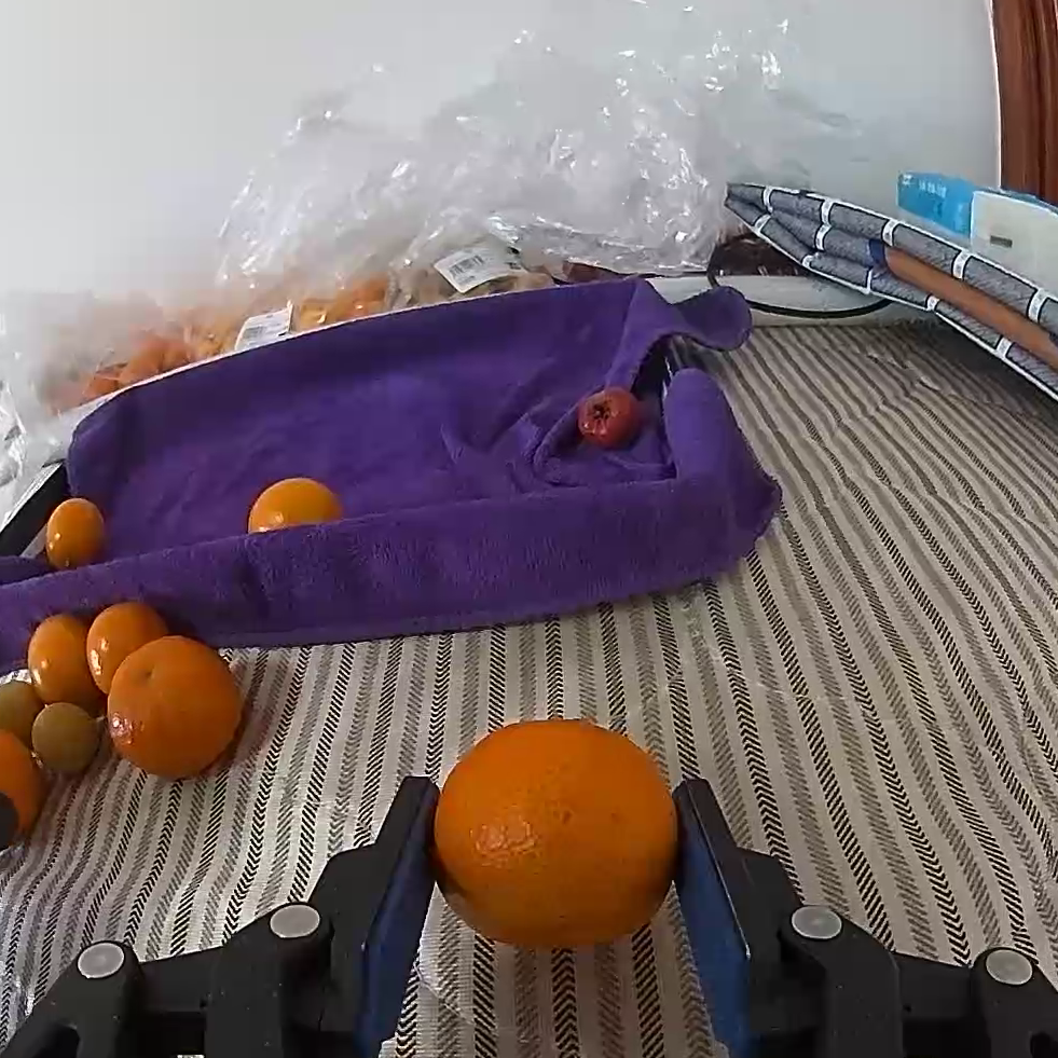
- With the gripper opened to 80 millimeters, will the large orange at pixel [557, 828] fit between the fingers?
- yes
- From this vantage point, how far off is the small red fruit? No need to be exact. Reply in plain English.
- The camera sees the small red fruit at a depth of 229 millimeters.
- closest to cam between the large orange at pixel [557, 828] and the purple towel-lined tray? Reply in plain English.
- Comparing how far the large orange at pixel [557, 828] and the purple towel-lined tray are from the camera, the nearer is the large orange.
- Compute the depth of the striped quilt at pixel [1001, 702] in camera coordinates. No need to be exact. Reply in plain English.
- In this image, the depth of the striped quilt is roughly 148 millimeters.
